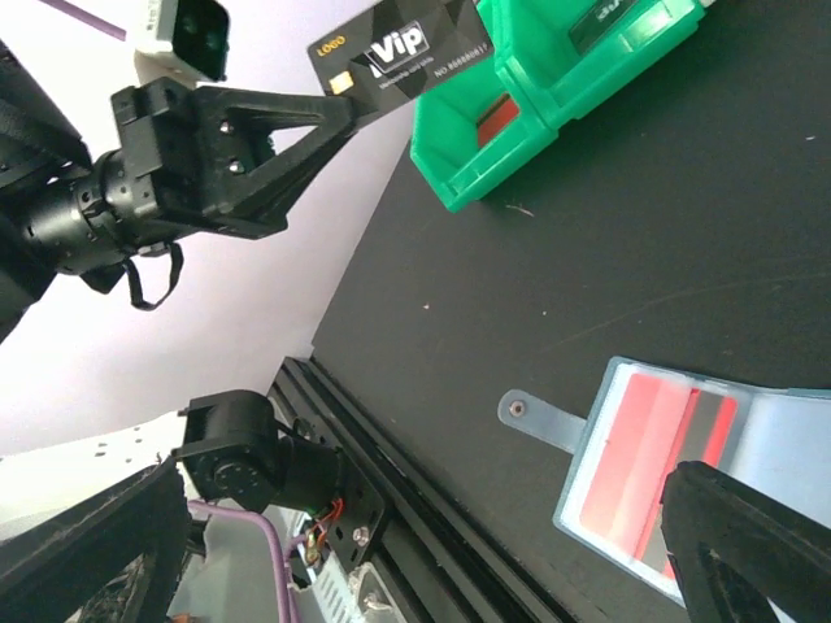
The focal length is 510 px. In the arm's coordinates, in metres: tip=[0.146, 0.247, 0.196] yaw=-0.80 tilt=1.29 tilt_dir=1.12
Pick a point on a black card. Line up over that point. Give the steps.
Black card: at (403, 52)
Where the gripper would land: (821, 608)
Gap right in the picture ≈ -0.017 m
Gap up in the picture ≈ 0.217 m
Picture right, in the arm's axes = (cos(yaw), sin(yaw)) = (cos(-0.80), sin(-0.80)) = (0.697, -0.717)
Picture up, in the arm's axes = (-sin(yaw), cos(yaw)) = (0.717, 0.697)
Move = gap right · picture right + gap up · picture up = -0.017 · (0.697, -0.717) + 0.217 · (0.717, 0.697) = (0.144, 0.163) m
New position = tip + move = (0.146, 0.247) + (0.144, 0.163) = (0.290, 0.410) m
Distance to move = √(0.144² + 0.163²) = 0.217 m
Lined up before moving (within 0.02 m)? 0.217 ≥ 0.02, so no
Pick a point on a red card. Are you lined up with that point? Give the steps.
Red card: at (642, 461)
Where the gripper would land: (821, 608)
Gap right in the picture ≈ -0.043 m
Gap up in the picture ≈ 0.067 m
Picture right, in the arm's axes = (cos(yaw), sin(yaw)) = (cos(-0.80), sin(-0.80)) = (0.697, -0.717)
Picture up, in the arm's axes = (-sin(yaw), cos(yaw)) = (0.717, 0.697)
Move = gap right · picture right + gap up · picture up = -0.043 · (0.697, -0.717) + 0.067 · (0.717, 0.697) = (0.018, 0.078) m
New position = tip + move = (0.146, 0.247) + (0.018, 0.078) = (0.164, 0.325) m
Distance to move = √(0.018² + 0.078²) = 0.080 m
Lined up (within 0.02 m)? 0.080 ≥ 0.02, so no
